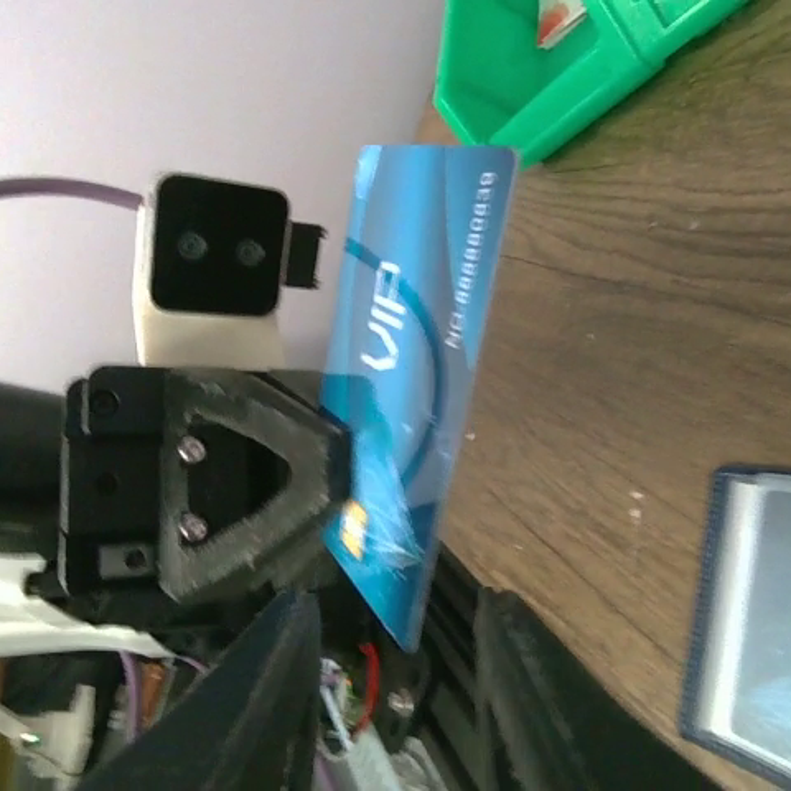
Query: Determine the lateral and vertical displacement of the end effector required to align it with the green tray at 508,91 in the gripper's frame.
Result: right by 7.2 cm, up by 7.5 cm
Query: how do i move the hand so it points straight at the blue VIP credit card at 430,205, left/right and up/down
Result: right by 0.5 cm, up by 5.5 cm
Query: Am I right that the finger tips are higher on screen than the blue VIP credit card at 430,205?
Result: no
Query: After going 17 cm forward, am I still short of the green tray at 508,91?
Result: yes
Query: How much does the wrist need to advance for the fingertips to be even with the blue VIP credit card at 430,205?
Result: 4.0 cm
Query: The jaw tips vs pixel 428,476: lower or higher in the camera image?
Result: lower
